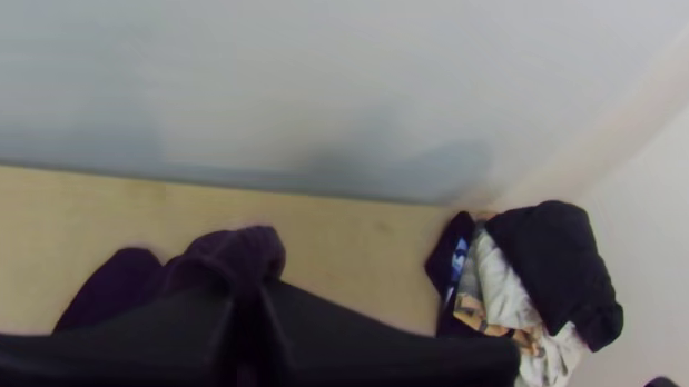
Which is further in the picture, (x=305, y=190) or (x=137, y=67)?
(x=305, y=190)

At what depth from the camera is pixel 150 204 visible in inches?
13.08

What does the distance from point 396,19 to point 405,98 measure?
0.127 meters

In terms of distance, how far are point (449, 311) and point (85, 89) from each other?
48.7 cm

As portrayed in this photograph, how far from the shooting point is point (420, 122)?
51.4cm

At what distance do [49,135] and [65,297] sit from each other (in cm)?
15.8

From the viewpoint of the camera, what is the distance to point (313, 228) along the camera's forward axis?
17.55 inches

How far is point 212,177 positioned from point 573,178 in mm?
1284

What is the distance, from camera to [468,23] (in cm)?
37.5

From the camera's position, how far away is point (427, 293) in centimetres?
51.5

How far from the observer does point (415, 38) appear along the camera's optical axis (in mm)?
370

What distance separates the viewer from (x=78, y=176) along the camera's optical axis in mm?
296

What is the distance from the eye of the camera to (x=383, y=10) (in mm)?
324

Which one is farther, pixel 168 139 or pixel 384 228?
pixel 384 228

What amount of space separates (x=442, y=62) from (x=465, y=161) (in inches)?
12.36

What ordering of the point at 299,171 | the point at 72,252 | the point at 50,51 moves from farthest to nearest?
the point at 299,171 > the point at 72,252 > the point at 50,51

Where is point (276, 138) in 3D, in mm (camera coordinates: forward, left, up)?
(426, 76, 62)

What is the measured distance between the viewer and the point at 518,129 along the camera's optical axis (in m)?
0.663

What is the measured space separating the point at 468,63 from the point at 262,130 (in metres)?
0.262

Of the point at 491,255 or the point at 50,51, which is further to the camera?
the point at 491,255

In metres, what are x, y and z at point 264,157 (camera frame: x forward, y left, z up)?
(0.446, 0.094, 0.043)

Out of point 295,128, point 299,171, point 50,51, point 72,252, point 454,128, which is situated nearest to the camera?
point 50,51

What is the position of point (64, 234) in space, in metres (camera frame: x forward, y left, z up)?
(0.262, 0.235, -0.037)
